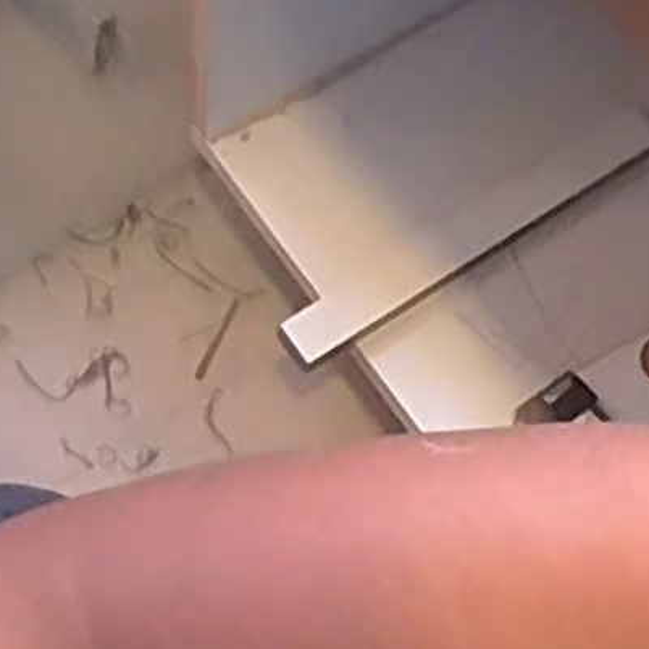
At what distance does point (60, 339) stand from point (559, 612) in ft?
2.34

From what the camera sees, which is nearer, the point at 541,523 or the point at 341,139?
the point at 541,523

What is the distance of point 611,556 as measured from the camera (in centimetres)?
22.9

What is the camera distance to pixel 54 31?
110.1 centimetres

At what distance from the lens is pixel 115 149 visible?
1.04 metres

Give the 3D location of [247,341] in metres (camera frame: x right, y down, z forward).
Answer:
(-0.063, 0.014, 0.915)

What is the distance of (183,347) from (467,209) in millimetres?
259

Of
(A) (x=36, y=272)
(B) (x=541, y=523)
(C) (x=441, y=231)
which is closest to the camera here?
(B) (x=541, y=523)

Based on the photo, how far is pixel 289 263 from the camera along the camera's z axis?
78.5 cm

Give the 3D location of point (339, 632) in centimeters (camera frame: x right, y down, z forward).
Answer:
(0.3, 6.7, 24.2)

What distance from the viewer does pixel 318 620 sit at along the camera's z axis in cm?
24.3

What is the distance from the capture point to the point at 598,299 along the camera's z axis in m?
0.83

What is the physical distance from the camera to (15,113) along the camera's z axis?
43.13 inches

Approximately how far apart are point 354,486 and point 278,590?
0.03 meters

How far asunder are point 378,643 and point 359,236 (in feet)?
1.85

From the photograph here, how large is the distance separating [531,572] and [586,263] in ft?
2.02

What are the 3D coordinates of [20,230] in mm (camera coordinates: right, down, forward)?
(-313, -97, 1141)

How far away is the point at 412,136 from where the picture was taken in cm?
83.6

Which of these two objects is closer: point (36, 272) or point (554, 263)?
point (554, 263)

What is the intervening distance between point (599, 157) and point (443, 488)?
626 millimetres

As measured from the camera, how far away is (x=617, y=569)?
228 millimetres

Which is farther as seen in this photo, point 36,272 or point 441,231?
point 36,272

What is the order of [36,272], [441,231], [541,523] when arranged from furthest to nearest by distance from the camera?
[36,272], [441,231], [541,523]
